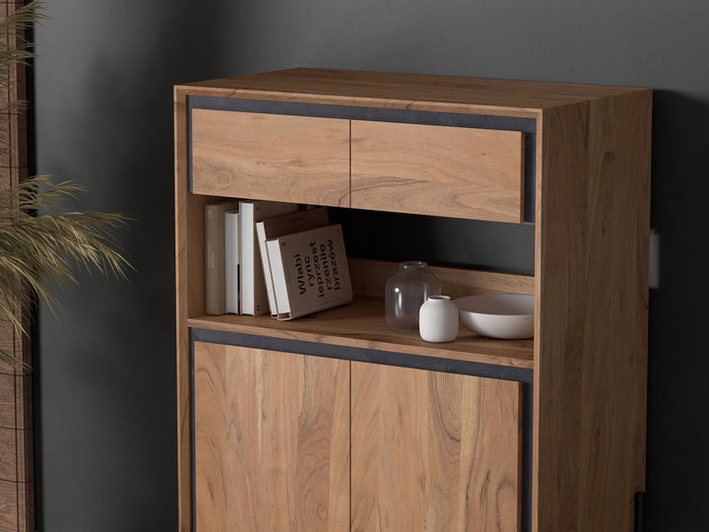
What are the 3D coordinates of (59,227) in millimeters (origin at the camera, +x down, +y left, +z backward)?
(-107, 813, -5068)

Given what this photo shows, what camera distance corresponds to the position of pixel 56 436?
616 centimetres

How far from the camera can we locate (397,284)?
177 inches

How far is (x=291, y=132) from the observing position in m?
4.30

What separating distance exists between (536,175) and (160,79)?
6.50ft

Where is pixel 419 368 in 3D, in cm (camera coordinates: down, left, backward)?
(24, -15, -423)

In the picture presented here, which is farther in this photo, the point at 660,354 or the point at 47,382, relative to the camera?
the point at 47,382

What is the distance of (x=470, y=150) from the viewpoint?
13.0 ft

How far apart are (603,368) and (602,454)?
0.72ft

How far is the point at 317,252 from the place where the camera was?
474 centimetres

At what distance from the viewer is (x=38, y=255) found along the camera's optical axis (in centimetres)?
499

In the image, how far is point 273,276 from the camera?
4604mm

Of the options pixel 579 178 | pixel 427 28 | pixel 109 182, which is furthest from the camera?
pixel 109 182

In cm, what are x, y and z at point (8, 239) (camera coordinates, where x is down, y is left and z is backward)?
(-7, 93, -496)

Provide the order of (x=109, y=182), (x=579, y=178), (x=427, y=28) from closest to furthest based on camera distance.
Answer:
(x=579, y=178) < (x=427, y=28) < (x=109, y=182)

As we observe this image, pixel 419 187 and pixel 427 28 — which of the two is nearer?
pixel 419 187

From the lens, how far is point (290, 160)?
4329 mm

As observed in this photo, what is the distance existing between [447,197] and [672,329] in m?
0.84

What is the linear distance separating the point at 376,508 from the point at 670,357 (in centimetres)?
83

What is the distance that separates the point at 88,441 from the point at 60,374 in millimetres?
240

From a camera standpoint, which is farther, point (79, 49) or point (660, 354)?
point (79, 49)

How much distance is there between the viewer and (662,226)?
4519 millimetres

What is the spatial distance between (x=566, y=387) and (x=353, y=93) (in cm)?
84
